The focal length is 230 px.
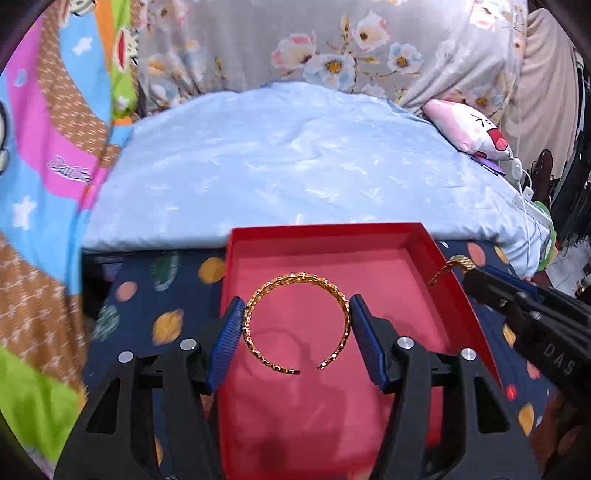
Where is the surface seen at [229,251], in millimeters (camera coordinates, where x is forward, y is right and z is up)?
(216, -64, -11)

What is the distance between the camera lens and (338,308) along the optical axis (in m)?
0.232

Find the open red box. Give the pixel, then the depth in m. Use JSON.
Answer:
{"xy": [425, 259], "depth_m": 0.258}

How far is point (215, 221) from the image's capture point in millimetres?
267

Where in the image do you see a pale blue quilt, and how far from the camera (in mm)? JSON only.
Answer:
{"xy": [296, 166], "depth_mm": 373}

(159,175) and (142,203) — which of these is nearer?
(142,203)

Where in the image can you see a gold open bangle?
[296,325]

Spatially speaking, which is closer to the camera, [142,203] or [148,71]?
[142,203]

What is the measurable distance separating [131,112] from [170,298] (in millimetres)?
756

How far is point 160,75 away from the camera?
2.083ft

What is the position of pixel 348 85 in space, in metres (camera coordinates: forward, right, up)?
(0.804, 0.233, 0.674)

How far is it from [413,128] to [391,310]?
79.3 cm

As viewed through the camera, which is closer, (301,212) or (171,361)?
(171,361)

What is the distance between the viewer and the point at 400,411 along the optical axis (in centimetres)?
4.3

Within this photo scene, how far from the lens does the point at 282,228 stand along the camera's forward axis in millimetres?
248

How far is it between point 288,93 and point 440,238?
0.783m

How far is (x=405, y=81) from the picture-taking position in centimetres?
74.5

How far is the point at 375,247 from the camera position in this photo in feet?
0.936

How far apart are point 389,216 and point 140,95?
93.3 cm

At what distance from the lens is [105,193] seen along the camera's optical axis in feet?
0.951
